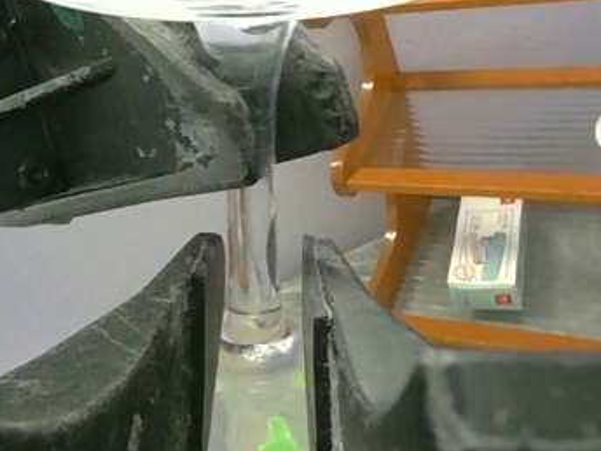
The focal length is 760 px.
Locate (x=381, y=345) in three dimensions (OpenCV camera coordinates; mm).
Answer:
(9, 14, 89)

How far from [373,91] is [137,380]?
1.903 feet

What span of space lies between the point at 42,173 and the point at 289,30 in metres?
0.074

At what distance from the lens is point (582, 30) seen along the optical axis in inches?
26.40

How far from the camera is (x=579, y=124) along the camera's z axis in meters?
0.567

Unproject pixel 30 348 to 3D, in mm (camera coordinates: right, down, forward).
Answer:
(-271, 122, 769)

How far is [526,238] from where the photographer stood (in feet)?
2.195

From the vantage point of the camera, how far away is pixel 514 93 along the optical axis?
62.1cm

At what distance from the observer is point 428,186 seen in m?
0.569

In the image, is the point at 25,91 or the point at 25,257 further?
the point at 25,257

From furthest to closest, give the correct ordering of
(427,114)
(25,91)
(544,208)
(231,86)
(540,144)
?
(544,208) > (427,114) > (540,144) > (25,91) > (231,86)

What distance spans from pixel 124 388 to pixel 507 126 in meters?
0.572

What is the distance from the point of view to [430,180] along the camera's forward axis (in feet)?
1.873

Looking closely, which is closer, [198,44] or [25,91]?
[198,44]

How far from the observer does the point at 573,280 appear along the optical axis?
0.651 meters

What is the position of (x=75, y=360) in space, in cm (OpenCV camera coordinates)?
(-2.5, 1.5, 8.5)

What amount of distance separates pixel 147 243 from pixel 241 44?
0.640m

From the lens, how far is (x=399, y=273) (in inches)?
27.24

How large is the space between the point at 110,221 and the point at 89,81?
587 millimetres

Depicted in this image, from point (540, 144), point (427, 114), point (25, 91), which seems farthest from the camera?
point (427, 114)

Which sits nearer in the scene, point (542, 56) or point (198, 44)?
point (198, 44)

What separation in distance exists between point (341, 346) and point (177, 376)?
0.021 m

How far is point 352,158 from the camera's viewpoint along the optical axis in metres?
0.602
